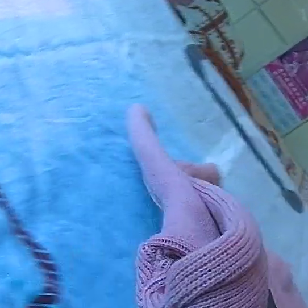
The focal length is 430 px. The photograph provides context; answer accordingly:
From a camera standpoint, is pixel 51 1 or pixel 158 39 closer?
pixel 51 1

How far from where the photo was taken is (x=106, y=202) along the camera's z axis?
8.32 inches

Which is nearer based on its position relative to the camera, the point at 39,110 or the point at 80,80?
the point at 39,110

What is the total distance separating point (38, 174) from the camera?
18.9 cm

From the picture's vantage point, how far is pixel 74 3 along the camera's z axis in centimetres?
30.3

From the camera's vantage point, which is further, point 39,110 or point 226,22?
point 226,22

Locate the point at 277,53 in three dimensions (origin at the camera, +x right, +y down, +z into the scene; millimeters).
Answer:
(669, -574, 2266)

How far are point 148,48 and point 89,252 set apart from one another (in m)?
0.23

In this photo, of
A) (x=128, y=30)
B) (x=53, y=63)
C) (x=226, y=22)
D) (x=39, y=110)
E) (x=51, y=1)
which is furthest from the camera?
(x=226, y=22)

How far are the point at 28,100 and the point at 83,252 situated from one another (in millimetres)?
84

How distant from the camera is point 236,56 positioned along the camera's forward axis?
1.63m

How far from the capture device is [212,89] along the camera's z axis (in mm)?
440

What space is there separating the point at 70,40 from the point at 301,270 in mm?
274

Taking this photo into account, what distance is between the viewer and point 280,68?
7.484 ft

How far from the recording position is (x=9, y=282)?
146 millimetres

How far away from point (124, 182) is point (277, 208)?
0.22 metres

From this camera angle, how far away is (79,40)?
279 millimetres

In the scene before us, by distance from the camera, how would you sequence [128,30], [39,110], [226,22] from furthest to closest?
1. [226,22]
2. [128,30]
3. [39,110]

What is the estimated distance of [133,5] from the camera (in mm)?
394

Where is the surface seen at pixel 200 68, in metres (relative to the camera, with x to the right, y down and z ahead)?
(0.047, -0.092, 0.448)

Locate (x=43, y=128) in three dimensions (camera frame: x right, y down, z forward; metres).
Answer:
(-0.056, -0.013, 0.210)

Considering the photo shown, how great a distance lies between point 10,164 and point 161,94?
0.18m

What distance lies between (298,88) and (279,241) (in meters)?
2.09
